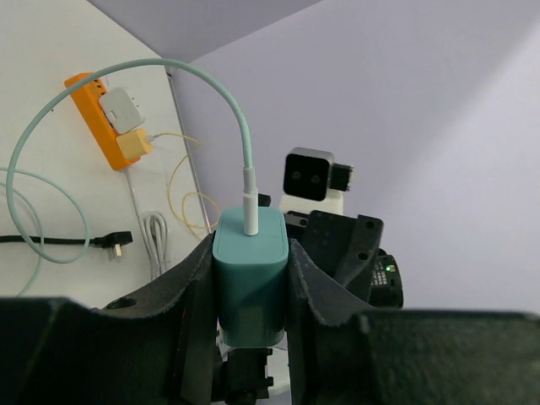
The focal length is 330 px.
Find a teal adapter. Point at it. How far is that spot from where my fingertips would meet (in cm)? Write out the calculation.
Where the fingertips would meet: pixel (255, 244), depth ≈ 14.9 cm
Teal adapter: pixel (250, 263), depth ≈ 11.3 cm
Ahead = object depth - fingertip depth = 11.3 - 14.9 = -3.6 cm
Right of the fingertips ≈ 0.0 cm
Down from the fingertips ≈ 0.2 cm
Total distance = √(ahead² + right² + down²) = √((-3.6)² + 0.0² + 0.2²) = 3.6 cm
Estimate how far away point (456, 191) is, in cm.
73.6
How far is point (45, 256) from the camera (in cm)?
39.7
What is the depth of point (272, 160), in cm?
85.2
